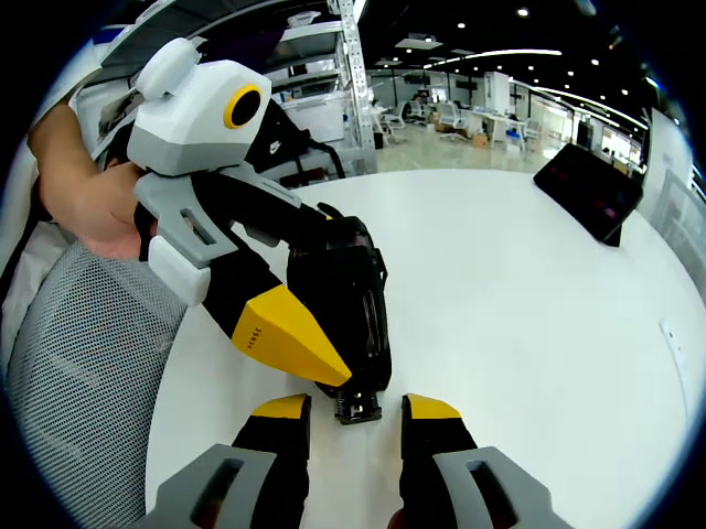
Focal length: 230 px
The point at column 450, row 125 sits 353.2 cm from the camera.
The photo places the point at column 184, row 335 at a depth of 19.8 cm.
Along the camera's viewing axis, the point at column 477, row 133 is 307.8 cm out.
The point at column 305, row 100 is at a depth of 86.7 cm.
The distance between the lens and the point at column 449, row 235 is 26.3 cm.
In this image, the depth of the point at column 421, row 105 is roughly 409.8 cm.
